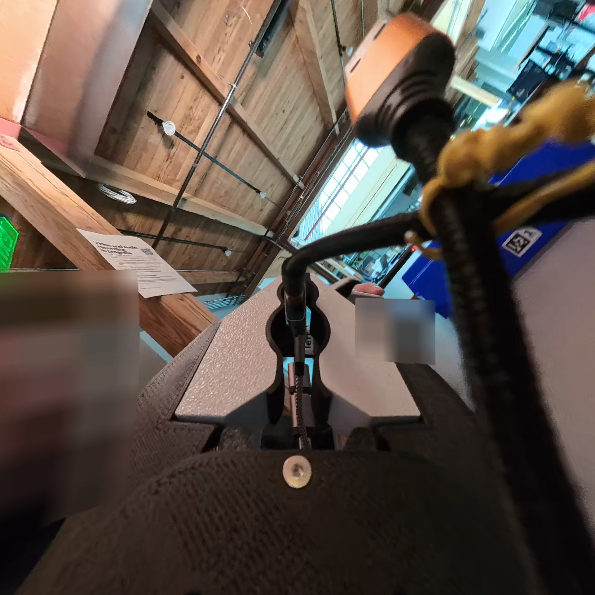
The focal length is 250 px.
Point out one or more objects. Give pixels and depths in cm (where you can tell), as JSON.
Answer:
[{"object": "yellow tie", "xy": [476, 167]}, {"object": "black cable", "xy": [338, 238]}, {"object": "blue bin", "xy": [534, 171]}, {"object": "silver connector", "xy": [297, 381], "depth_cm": 16.2}]

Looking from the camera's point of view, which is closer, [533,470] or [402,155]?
[533,470]

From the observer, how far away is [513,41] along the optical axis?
14.550 ft

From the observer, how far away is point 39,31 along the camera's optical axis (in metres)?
1.22

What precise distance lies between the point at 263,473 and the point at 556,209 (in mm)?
76

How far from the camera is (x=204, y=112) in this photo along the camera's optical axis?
9.197ft

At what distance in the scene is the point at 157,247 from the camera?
346.5 cm

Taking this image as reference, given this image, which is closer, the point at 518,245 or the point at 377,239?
the point at 377,239

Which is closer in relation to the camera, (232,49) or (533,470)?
(533,470)

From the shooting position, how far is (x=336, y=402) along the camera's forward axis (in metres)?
0.07

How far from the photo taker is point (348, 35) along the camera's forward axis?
12.720 feet

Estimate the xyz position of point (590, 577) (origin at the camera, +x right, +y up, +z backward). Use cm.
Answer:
(4.1, -3.9, -3.5)

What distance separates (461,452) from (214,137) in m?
3.82

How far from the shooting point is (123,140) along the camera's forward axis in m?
2.32

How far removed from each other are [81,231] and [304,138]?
476.1cm

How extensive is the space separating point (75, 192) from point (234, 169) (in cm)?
210.8

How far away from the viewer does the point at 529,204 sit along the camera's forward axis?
47 mm

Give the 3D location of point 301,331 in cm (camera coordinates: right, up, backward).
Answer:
(0.2, -1.7, -12.7)
